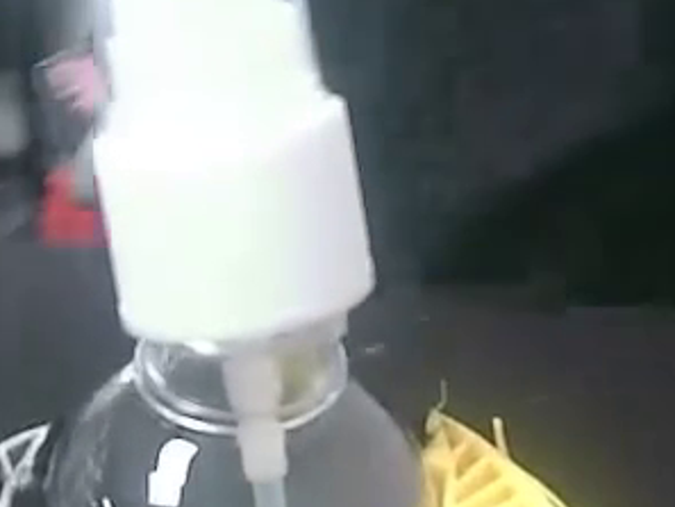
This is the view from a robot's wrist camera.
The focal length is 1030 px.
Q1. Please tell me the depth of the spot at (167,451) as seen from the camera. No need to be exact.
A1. 10 centimetres

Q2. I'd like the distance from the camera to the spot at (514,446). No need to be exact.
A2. 37 centimetres

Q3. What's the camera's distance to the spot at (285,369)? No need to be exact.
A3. 10 centimetres

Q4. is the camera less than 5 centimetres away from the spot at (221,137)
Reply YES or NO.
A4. NO

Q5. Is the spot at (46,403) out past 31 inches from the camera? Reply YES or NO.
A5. NO

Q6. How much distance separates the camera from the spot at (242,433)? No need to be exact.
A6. 10 centimetres

